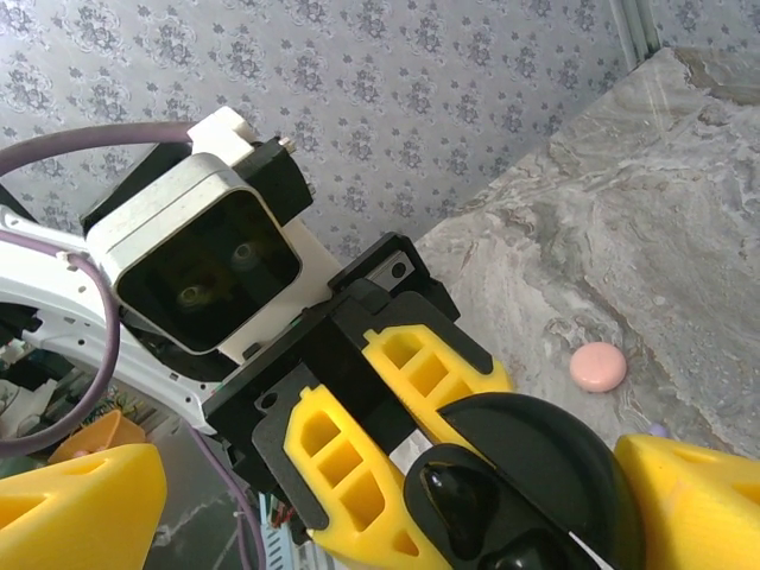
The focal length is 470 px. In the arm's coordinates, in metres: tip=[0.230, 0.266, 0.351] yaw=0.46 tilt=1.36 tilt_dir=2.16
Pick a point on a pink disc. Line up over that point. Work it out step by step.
Pink disc: pixel (597, 362)
Going straight down, the gripper lands at: (418, 488)
Gap right in the image: about 0.043 m
Gap up in the image: about 0.232 m
Image right, in the arm's axes = (cos(yaw), sin(yaw)) = (cos(0.46), sin(0.46)) = (0.896, 0.444)
Image up, in the arm's axes = (-sin(yaw), cos(yaw)) = (-0.444, 0.896)
Move = gap right * image right + gap up * image up = 0.043 * (0.896, 0.444) + 0.232 * (-0.444, 0.896) = (-0.064, 0.227) m
Goal = tip + move = (0.230, 0.266) + (-0.064, 0.227) = (0.166, 0.493) m
Length of the move = sqrt((-0.064)^2 + 0.227^2) = 0.236 m
Lined up to begin with (within 0.02 m)? 0.236 >= 0.02, so no
